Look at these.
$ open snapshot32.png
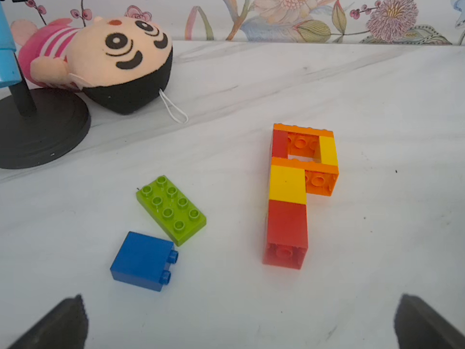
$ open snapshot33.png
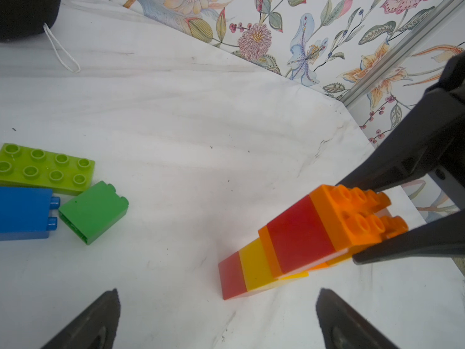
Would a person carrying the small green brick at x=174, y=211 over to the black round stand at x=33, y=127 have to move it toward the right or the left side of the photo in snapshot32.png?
Left
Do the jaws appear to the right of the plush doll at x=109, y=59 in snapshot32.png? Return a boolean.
True
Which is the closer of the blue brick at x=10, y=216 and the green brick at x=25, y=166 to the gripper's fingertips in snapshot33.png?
The blue brick
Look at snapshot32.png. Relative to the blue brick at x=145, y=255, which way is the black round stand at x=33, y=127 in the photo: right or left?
Left
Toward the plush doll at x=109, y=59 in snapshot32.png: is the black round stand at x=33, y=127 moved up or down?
Up
